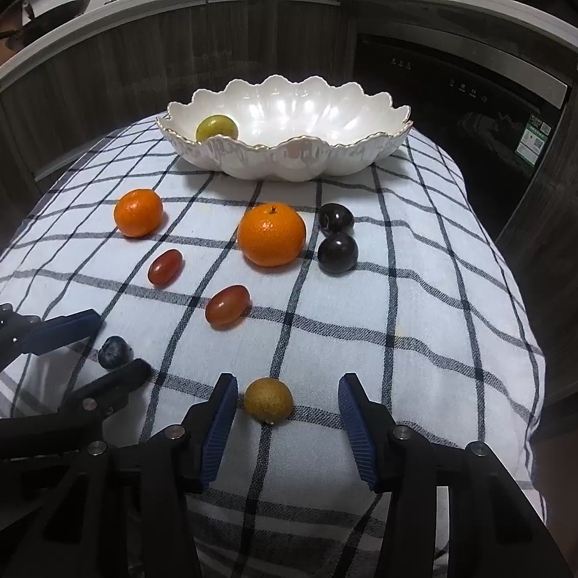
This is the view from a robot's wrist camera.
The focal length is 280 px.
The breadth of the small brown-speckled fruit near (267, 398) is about 2.3 centimeters.
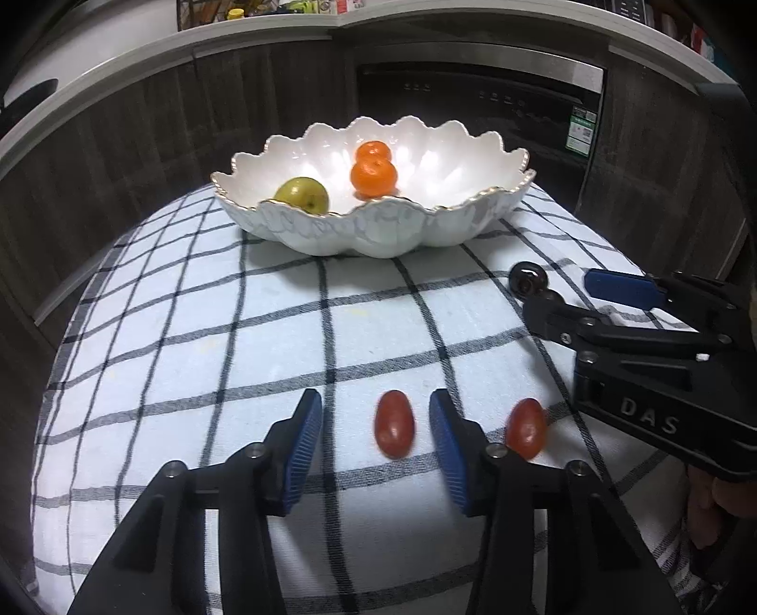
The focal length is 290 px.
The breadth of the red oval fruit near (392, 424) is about 1.7 centimeters.
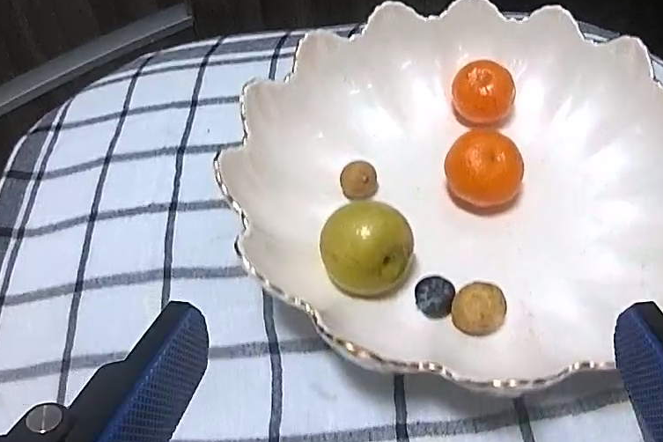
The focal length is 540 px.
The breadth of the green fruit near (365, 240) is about 4.6 centimeters.
